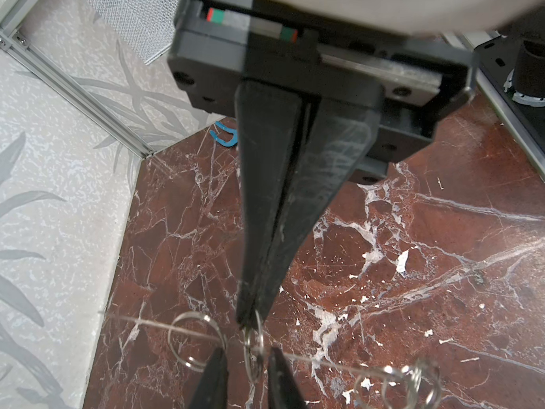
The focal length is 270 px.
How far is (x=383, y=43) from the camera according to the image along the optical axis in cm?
9.1

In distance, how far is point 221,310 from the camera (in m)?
0.404

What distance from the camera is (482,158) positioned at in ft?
1.138

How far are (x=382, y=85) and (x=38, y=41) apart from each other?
74.4cm

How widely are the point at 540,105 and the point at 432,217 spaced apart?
0.163 metres

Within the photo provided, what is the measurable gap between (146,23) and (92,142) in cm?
33.0

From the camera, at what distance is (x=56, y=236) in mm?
509

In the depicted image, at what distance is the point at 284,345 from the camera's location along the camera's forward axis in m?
0.343

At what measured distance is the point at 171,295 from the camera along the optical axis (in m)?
0.461

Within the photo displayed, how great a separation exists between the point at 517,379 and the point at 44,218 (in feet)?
2.394

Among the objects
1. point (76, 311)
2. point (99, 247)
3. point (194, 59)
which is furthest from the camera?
point (99, 247)

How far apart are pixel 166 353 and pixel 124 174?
488 mm

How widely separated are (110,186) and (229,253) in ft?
1.397

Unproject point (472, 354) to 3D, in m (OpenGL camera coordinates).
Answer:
(0.188, -0.134, -0.270)

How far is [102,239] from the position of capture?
1.953 feet

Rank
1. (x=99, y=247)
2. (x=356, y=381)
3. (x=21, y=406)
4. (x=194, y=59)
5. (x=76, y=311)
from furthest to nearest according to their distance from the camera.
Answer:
(x=99, y=247)
(x=76, y=311)
(x=21, y=406)
(x=356, y=381)
(x=194, y=59)

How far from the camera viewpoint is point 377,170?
5.26 inches

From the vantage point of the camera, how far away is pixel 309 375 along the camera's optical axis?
0.315m

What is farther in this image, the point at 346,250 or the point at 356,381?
the point at 346,250

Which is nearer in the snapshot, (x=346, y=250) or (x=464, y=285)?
(x=464, y=285)

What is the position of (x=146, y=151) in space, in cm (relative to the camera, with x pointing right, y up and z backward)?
(-37.9, 14.9, -76.8)

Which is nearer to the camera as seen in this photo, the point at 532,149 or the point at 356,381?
the point at 356,381

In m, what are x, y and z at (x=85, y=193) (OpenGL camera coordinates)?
(-0.443, 0.023, -0.589)
